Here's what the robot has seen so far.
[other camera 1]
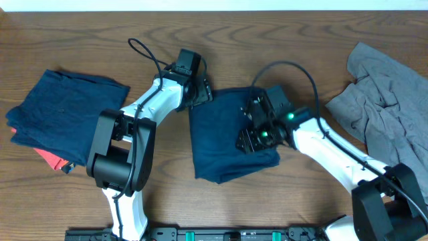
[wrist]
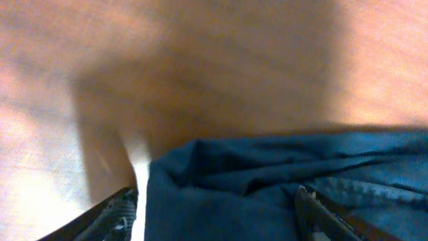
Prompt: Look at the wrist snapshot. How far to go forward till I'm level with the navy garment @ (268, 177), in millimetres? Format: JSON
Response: {"answer_mm": 11}

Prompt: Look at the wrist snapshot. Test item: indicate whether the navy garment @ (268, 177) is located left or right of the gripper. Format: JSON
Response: {"answer": "right"}

